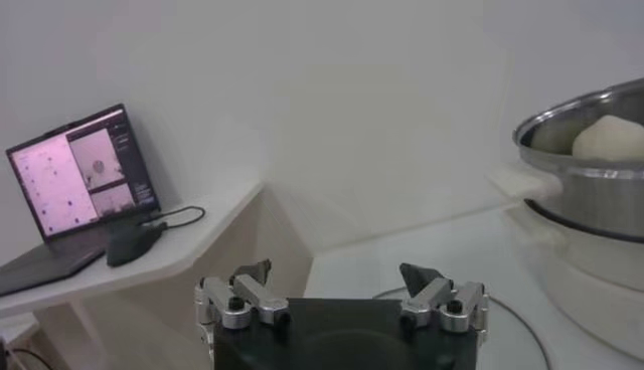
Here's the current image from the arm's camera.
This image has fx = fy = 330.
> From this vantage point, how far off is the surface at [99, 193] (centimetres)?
77.4 centimetres
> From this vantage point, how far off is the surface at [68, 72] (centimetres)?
75.6 centimetres
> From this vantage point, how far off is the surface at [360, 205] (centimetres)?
73.1 centimetres
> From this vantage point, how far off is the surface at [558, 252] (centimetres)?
35.7 centimetres
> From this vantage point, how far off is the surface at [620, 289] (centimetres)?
30.7 centimetres
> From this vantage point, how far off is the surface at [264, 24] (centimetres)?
66.2 centimetres
